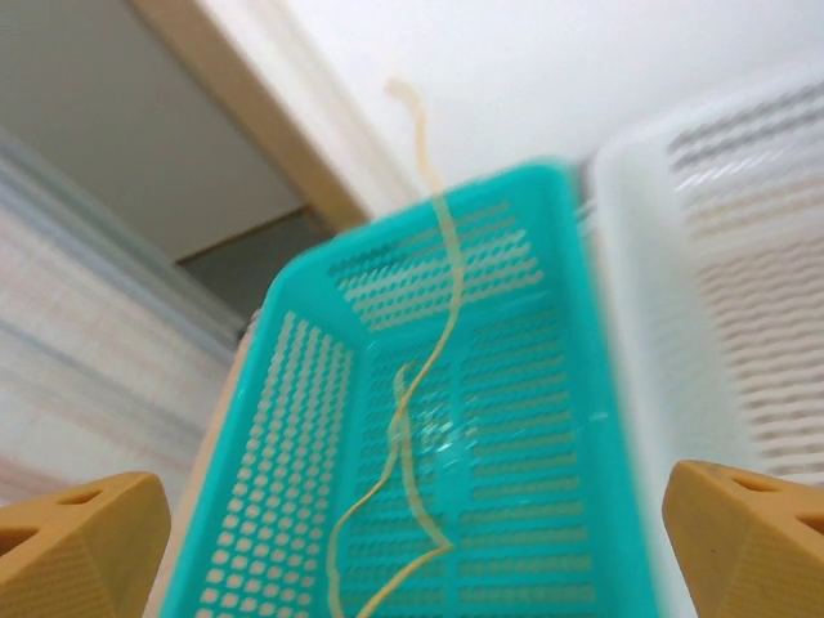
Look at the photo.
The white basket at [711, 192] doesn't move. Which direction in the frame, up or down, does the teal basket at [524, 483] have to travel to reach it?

up

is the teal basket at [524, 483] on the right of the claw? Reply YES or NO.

YES

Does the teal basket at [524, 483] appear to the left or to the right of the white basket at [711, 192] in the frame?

left

